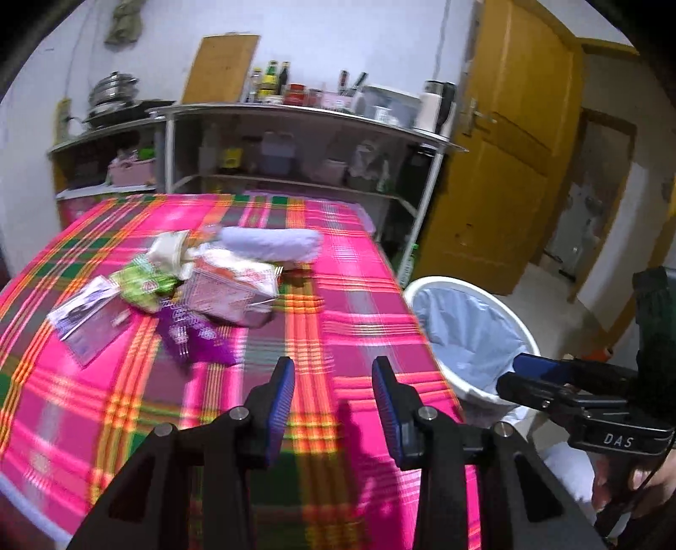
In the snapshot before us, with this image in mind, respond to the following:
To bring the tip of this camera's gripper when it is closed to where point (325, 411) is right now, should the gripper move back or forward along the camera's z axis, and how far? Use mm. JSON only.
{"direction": "forward", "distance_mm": 36}

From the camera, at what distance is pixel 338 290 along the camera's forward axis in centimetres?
28.2

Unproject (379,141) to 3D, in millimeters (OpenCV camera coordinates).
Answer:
(187, -658, 958)

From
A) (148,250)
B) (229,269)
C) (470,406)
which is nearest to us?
(229,269)

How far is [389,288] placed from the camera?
30.6 cm

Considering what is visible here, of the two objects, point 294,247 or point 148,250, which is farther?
point 148,250

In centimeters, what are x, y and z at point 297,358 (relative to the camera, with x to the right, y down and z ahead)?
(-3.0, 5.0, 20.0)

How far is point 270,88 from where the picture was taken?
0.891 meters

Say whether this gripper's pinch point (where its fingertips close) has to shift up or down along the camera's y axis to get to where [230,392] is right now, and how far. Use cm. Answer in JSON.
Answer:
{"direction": "down", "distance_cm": 3.3}

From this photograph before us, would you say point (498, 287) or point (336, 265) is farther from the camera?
point (498, 287)

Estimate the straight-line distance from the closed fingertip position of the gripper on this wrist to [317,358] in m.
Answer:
0.076

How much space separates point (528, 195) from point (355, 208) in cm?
97.8

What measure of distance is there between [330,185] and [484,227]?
0.812m

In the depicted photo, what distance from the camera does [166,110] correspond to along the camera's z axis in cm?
58.9

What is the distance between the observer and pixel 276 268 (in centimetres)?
25.6

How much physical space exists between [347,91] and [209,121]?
665 mm

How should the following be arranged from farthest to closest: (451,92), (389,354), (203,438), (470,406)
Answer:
(451,92) > (470,406) > (389,354) > (203,438)

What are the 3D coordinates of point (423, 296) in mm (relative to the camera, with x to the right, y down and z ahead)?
(141, 1, 397)

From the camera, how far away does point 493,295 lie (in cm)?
144.2

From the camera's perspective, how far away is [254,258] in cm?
25.2

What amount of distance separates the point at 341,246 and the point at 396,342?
0.593 feet

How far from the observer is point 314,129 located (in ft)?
3.586

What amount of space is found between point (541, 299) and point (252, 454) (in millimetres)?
2276

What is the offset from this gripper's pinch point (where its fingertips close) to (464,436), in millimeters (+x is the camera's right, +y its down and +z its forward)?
(42, 11, -62)

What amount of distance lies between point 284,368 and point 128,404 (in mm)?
133

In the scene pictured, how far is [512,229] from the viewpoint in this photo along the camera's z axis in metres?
1.177

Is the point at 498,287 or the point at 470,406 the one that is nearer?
the point at 470,406
